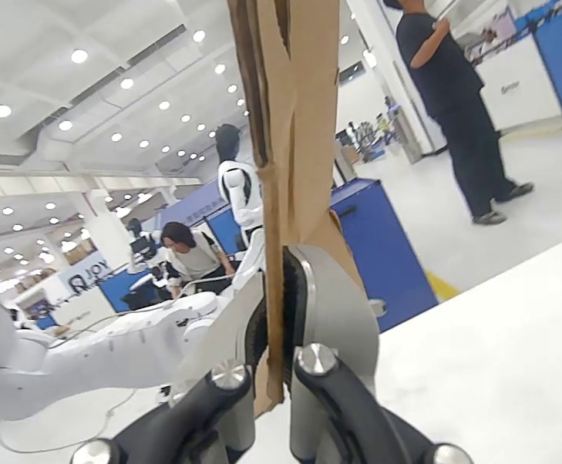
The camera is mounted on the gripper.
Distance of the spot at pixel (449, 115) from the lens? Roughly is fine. I'd say 101 inches.
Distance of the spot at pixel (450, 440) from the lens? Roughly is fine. I'd say 16 inches.
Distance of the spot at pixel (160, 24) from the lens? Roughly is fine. I'd say 203 inches.
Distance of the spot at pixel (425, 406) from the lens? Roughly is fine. I'd say 19 inches.
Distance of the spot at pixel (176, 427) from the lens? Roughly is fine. I'd say 3 inches.
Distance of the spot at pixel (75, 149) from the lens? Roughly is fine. I'd say 239 inches.
